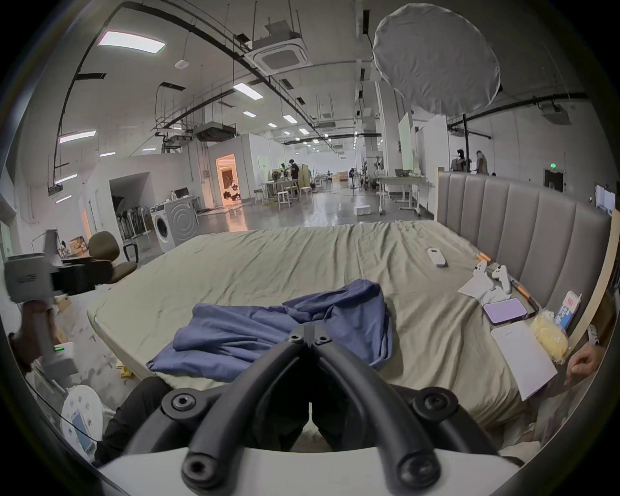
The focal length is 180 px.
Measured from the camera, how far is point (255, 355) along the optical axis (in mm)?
334

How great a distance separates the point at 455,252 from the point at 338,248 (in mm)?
548

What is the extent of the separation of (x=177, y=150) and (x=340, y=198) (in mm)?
7164

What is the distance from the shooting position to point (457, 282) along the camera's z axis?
47.4 cm

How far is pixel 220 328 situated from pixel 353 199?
5227 mm

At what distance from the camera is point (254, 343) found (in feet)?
1.186

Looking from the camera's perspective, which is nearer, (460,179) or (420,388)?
(420,388)

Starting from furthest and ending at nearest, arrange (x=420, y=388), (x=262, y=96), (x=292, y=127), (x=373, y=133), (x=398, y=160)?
1. (x=292, y=127)
2. (x=373, y=133)
3. (x=398, y=160)
4. (x=262, y=96)
5. (x=420, y=388)

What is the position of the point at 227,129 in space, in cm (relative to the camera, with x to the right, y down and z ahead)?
(-328.0, -471.5, 583.4)

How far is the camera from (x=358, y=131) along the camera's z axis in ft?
20.960

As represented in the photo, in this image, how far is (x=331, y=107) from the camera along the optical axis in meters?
6.231

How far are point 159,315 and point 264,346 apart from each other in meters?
0.440

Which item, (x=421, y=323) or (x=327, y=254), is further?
(x=327, y=254)

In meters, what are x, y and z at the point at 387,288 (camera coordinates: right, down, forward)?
(0.237, 0.122, 0.521)

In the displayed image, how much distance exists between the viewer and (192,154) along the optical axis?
6129 millimetres

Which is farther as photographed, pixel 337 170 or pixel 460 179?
pixel 337 170

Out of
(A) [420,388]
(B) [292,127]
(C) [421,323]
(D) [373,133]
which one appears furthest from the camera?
(B) [292,127]

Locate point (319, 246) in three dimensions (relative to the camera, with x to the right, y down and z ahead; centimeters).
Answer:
(4.4, -0.8, 89.3)

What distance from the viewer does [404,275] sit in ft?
1.849

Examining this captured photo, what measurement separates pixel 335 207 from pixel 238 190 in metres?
4.710

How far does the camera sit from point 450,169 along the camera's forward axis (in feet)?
6.404

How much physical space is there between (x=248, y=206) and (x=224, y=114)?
4.185m

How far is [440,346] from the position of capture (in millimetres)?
292
